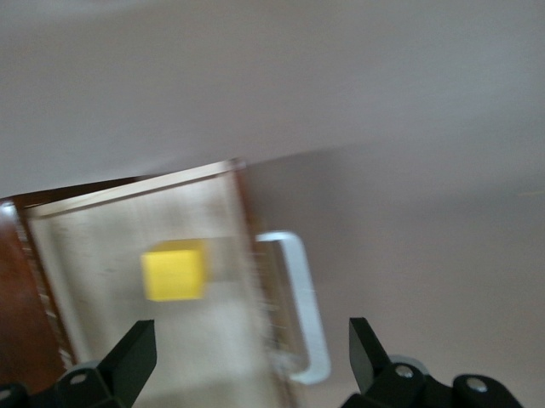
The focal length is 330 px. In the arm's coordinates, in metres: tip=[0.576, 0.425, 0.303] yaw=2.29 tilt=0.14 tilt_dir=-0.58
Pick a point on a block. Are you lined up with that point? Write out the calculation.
Block: pixel (174, 269)
Where the gripper would land: (285, 237)
Gap right in the image ≈ -0.095 m
Gap up in the image ≈ -0.016 m
Image right, in the arm's axes = (cos(yaw), sin(yaw)) = (cos(2.29), sin(2.29)) = (-0.659, 0.752)
Image up, in the arm's axes = (-sin(yaw), cos(yaw)) = (-0.752, -0.659)
Move = gap right * image right + gap up * image up = -0.095 * (-0.659, 0.752) + (-0.016) * (-0.752, -0.659) = (0.075, -0.061) m
Target = tip + move = (0.576, 0.425) + (0.075, -0.061) = (0.651, 0.364) m
Length of the move = sqrt(0.075^2 + (-0.061)^2) = 0.097 m
Lined up (within 0.02 m)? 0.097 >= 0.02, so no
